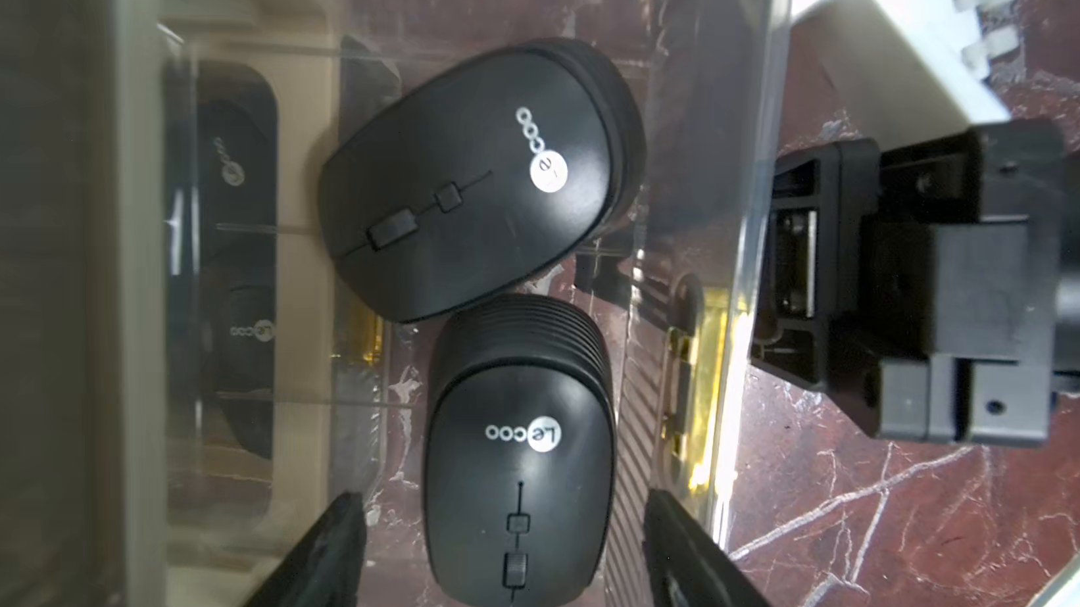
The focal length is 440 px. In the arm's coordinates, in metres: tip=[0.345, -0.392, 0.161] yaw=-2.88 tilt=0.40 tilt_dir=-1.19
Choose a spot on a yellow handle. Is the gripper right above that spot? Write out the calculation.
Yellow handle: pixel (700, 387)
Where the gripper would land: (508, 448)
Error right in the picture ≈ 0.047 m
Error up in the picture ≈ 0.021 m
Picture right, in the arm's axes = (cos(yaw), sin(yaw)) = (cos(-2.88), sin(-2.88)) = (-0.966, -0.259)
Picture up, in the arm's axes = (-sin(yaw), cos(yaw)) = (0.259, -0.966)
Move = error right · picture right + error up · picture up = 0.047 · (-0.966, -0.259) + 0.021 · (0.259, -0.966) = (-0.040, -0.032) m
Target = tip + move = (0.345, -0.392) + (-0.040, -0.032) = (0.305, -0.424) m
Distance to move = √((-0.040)² + (-0.032)²) = 0.051 m
Lined up (within 0.02 m)? 0.051 ≥ 0.02, so no
